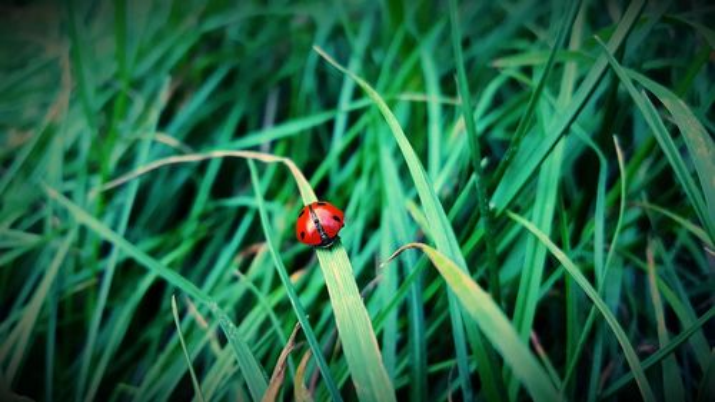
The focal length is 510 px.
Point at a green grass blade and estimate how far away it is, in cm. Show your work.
Location: (127, 246)
Endpoints: (45, 189), (208, 301)
Apparent size = sqrt((208 - 45)^2 + (301 - 189)^2) = 198 px
Physical size ≈ 2.2 cm
Distance = focal length * physical size / apparent size = 510 * 2.2 / 198 = 5.7 cm
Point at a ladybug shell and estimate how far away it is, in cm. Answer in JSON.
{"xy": [319, 223], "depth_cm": 5.6}
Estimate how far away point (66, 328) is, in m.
0.067
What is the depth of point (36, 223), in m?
0.076
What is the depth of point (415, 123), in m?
0.079
